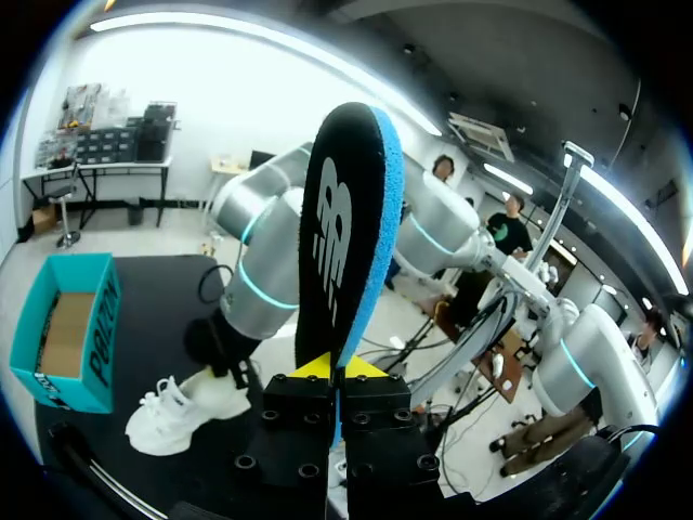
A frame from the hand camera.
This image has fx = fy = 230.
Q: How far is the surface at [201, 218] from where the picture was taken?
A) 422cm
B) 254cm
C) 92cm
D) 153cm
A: B
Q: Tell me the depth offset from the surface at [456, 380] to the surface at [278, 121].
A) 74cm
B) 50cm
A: A
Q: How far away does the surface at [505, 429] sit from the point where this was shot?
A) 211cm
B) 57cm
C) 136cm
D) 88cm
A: C
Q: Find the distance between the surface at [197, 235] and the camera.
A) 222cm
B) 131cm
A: A
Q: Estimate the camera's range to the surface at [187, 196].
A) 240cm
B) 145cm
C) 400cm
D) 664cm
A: A
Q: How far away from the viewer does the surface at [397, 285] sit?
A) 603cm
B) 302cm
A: B
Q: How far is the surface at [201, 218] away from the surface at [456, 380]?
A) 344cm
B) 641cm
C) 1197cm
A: A
